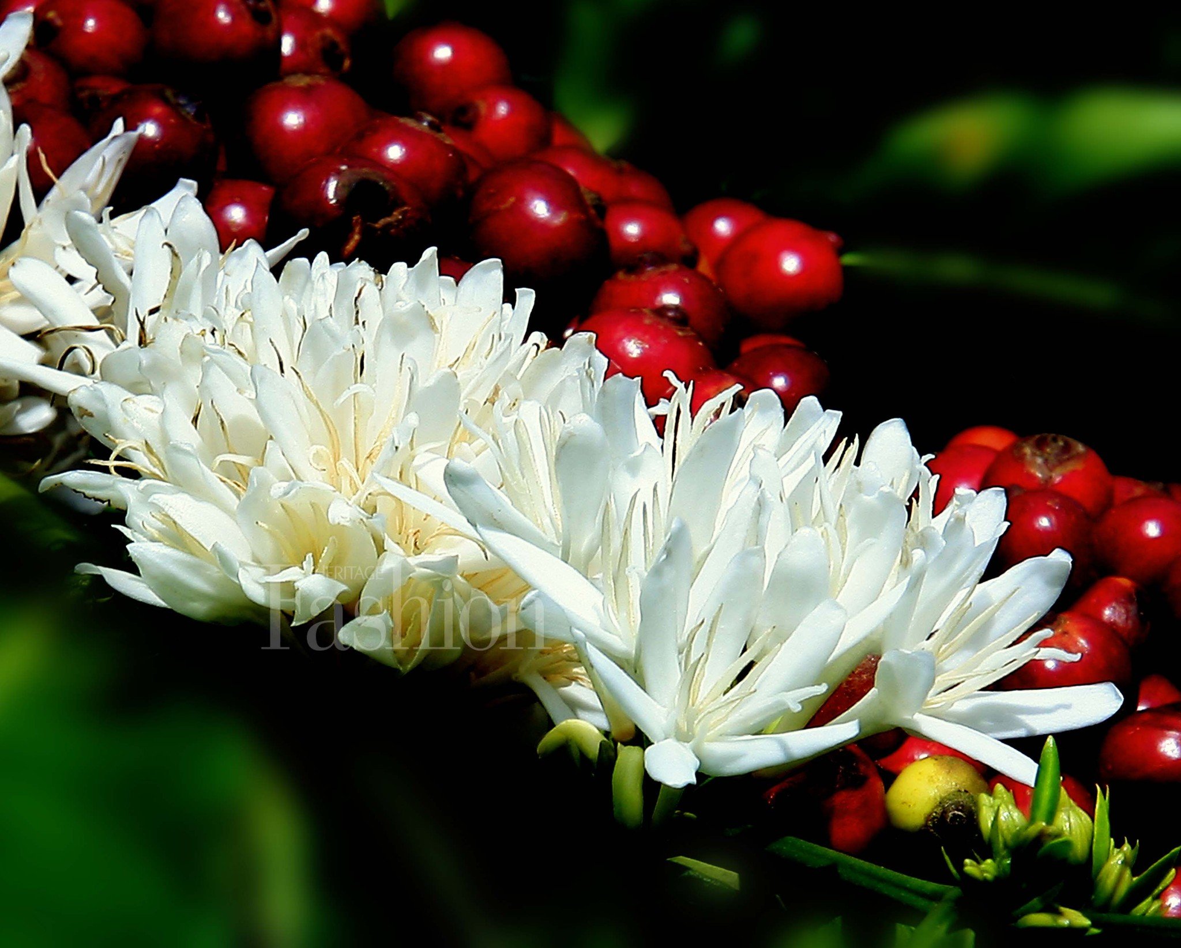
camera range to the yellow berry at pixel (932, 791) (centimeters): 15.7
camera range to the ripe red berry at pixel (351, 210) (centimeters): 18.6
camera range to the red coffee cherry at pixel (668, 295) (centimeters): 20.1
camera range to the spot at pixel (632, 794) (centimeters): 13.5
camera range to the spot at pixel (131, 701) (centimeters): 12.1
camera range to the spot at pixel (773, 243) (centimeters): 22.0
